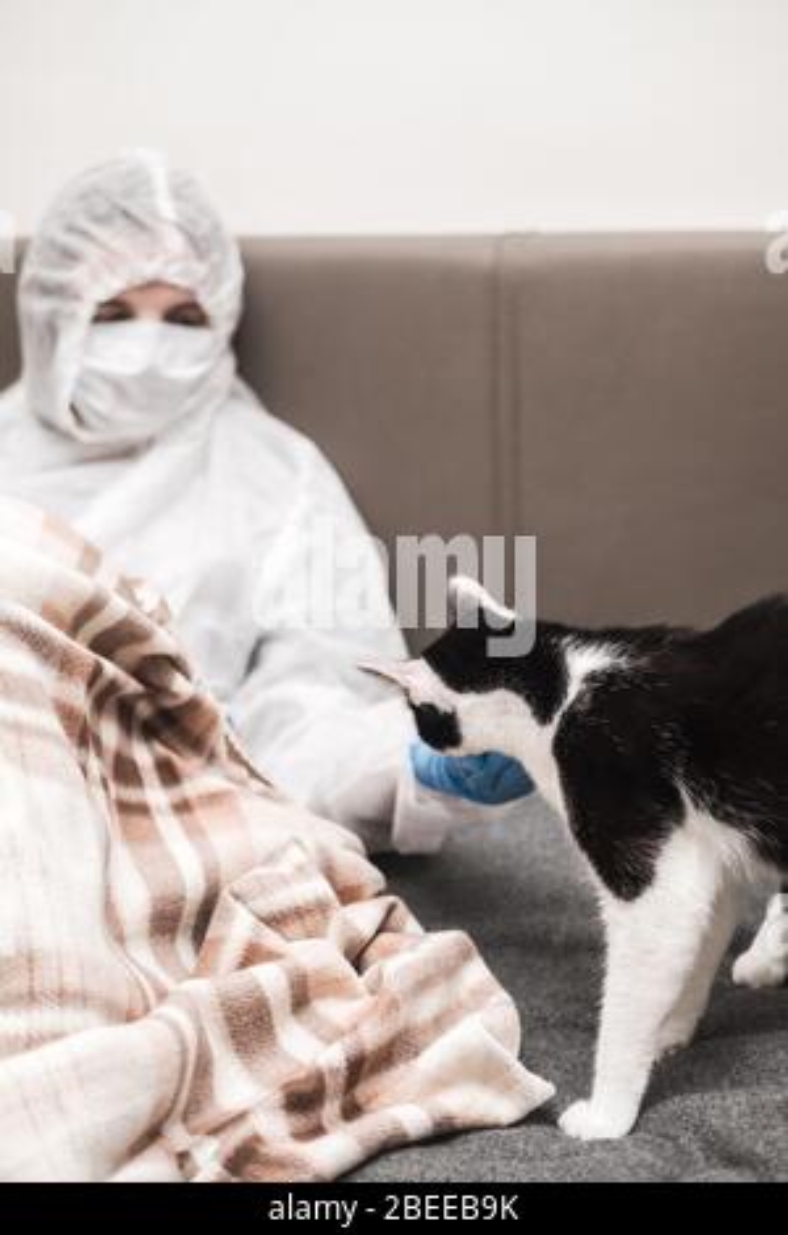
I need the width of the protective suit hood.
About 0.9 feet.
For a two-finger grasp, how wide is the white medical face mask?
My estimate is 0.5 feet.
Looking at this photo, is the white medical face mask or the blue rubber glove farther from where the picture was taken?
The white medical face mask is further.
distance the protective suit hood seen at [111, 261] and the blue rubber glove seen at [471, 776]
I'd say 2.2 feet.
